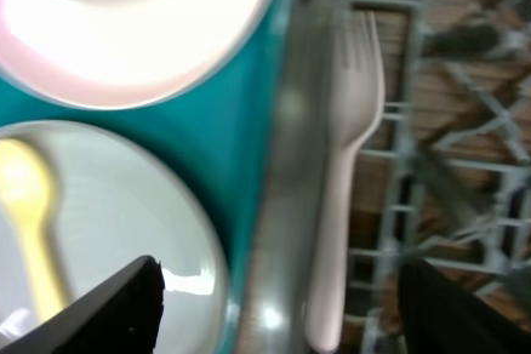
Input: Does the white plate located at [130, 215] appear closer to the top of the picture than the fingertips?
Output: Yep.
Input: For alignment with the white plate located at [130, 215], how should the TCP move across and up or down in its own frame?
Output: The sideways and vertical offset from the gripper's axis to the white plate located at [130, 215] is 8.9 cm to the left and 7.0 cm down.
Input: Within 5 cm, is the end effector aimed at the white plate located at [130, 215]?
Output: Nope
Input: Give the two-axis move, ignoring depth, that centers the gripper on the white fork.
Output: I'd say 2.1 cm to the right and 8.1 cm down.
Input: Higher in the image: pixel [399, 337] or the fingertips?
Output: In the image, the fingertips appear higher than pixel [399, 337].
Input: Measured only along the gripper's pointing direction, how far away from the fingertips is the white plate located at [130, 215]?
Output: Close to 12.1 cm.
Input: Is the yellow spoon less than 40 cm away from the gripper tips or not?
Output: Yep
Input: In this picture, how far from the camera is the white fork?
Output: That's 18.4 cm.
